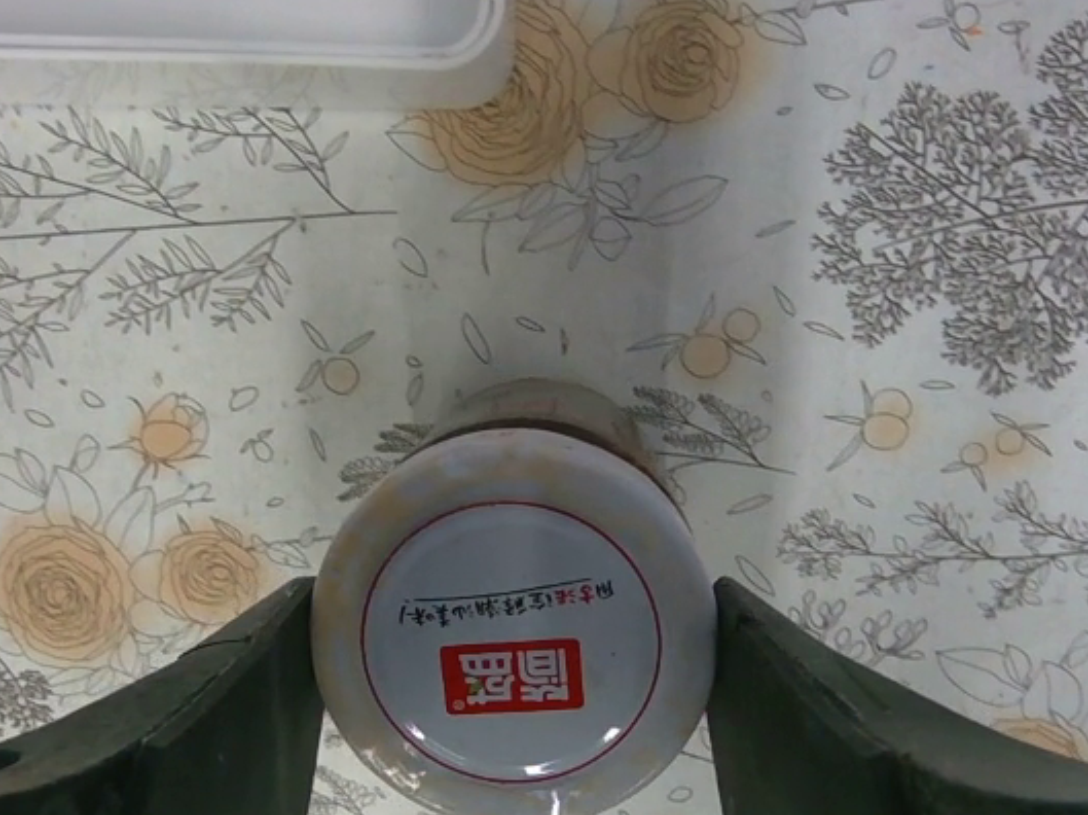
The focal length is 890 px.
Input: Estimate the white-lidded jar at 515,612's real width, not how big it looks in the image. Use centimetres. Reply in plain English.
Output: Width-wise, the white-lidded jar at 515,612 comes in at 5.9 cm.
